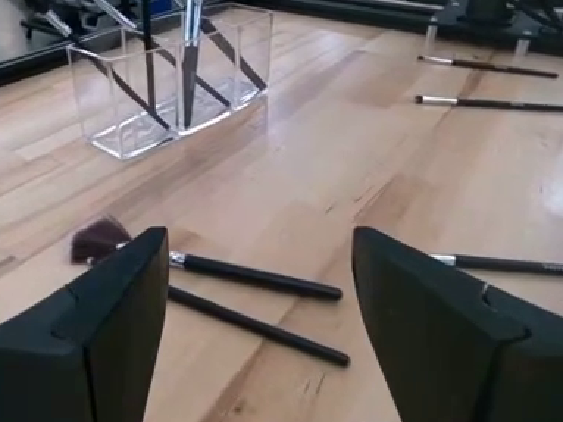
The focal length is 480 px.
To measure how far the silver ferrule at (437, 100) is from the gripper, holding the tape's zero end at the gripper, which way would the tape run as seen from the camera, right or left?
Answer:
right
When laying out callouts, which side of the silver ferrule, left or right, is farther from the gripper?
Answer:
right
